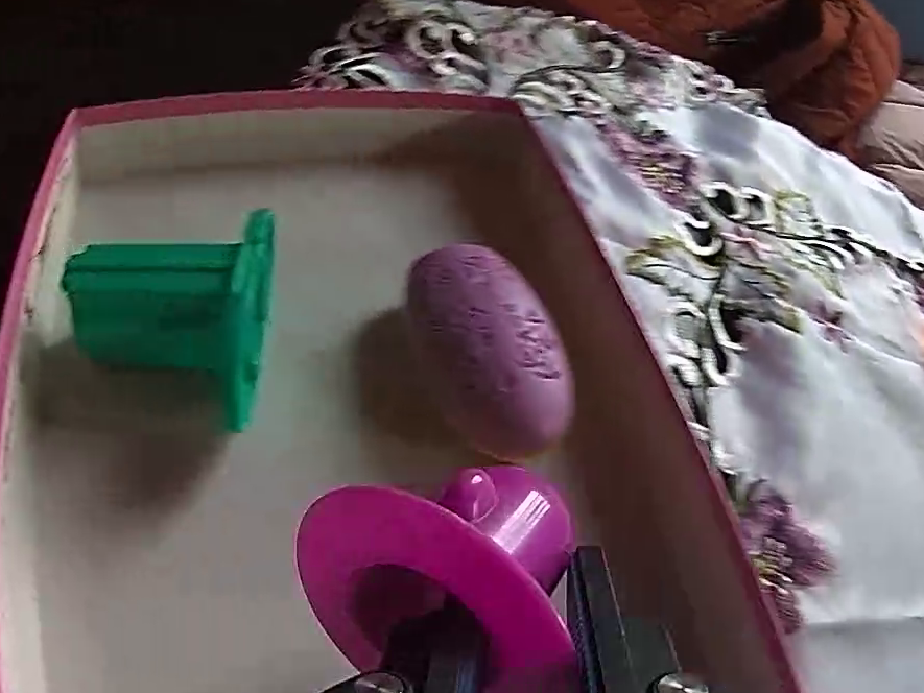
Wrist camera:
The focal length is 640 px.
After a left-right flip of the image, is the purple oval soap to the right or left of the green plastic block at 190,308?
left

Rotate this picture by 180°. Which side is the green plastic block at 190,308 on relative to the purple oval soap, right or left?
right

